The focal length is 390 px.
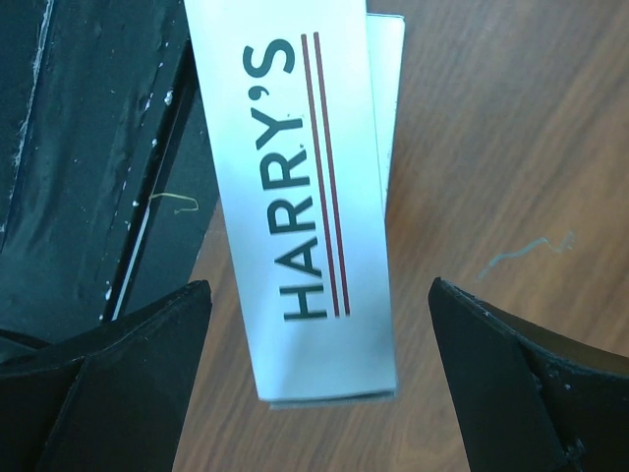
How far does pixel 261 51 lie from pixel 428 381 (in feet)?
0.650

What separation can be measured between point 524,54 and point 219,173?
0.154 m

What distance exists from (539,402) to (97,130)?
212mm

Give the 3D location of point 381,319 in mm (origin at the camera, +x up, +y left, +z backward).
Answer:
(-29, -22, -144)

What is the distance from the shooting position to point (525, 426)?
0.080 metres

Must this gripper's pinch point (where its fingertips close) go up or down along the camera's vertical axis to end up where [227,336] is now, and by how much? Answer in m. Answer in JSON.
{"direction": "down", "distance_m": 0.037}

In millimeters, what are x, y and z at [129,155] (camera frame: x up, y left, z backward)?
(44, 98, -195)

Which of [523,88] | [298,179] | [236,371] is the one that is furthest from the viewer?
[236,371]

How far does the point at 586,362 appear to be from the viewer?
0.232 feet

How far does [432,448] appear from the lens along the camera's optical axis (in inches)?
9.62

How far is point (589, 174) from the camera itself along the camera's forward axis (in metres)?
0.195

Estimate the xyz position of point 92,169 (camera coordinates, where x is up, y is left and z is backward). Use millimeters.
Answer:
(37, 118, -197)

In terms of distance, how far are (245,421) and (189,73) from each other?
204 millimetres

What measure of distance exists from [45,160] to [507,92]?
0.765ft

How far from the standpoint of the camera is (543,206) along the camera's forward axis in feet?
0.656

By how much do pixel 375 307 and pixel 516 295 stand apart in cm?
11.4

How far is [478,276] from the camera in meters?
0.212

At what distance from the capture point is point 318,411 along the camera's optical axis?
238 mm

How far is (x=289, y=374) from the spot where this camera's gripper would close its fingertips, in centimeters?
3.5

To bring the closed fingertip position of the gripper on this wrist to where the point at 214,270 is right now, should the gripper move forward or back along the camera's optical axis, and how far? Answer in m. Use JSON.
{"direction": "forward", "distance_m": 0.065}

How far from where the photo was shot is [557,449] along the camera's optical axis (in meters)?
0.070

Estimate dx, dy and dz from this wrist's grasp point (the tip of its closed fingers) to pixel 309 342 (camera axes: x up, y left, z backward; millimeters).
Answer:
(-20, 4, 3)

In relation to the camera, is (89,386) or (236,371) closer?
(89,386)

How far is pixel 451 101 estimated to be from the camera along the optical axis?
0.187m

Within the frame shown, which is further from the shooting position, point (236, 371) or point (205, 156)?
point (236, 371)

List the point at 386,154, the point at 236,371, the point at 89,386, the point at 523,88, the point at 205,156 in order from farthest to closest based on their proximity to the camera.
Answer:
the point at 236,371 → the point at 205,156 → the point at 523,88 → the point at 386,154 → the point at 89,386

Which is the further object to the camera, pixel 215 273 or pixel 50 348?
pixel 215 273
